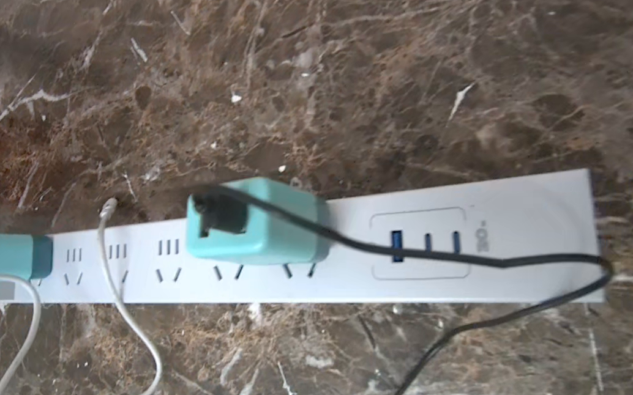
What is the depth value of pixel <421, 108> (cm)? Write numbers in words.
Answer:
Twenty centimetres
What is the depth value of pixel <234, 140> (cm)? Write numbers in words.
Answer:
Twenty-six centimetres
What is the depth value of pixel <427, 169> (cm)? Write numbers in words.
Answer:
Twenty centimetres
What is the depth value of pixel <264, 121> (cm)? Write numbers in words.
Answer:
Twenty-five centimetres
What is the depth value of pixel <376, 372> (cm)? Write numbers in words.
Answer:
Twenty centimetres
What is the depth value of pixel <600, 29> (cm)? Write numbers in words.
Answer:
Seventeen centimetres
